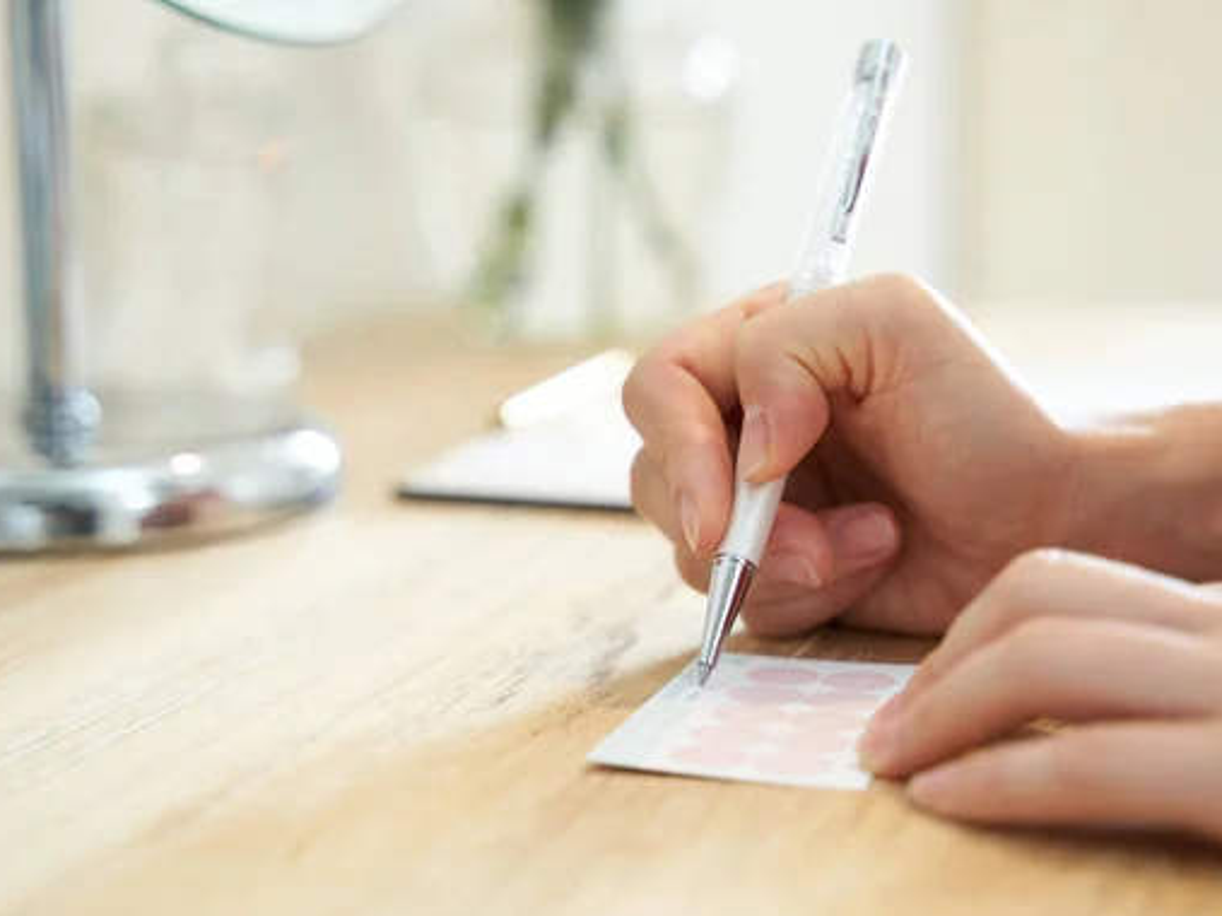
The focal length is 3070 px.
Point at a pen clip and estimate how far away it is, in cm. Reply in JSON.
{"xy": [866, 133], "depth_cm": 65.8}
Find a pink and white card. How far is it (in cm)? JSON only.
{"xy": [758, 721], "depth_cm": 57.7}
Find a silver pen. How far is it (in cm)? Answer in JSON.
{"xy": [803, 283], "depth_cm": 65.1}
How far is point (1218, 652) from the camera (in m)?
0.52
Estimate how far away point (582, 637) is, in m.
0.64
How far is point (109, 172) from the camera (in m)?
0.88
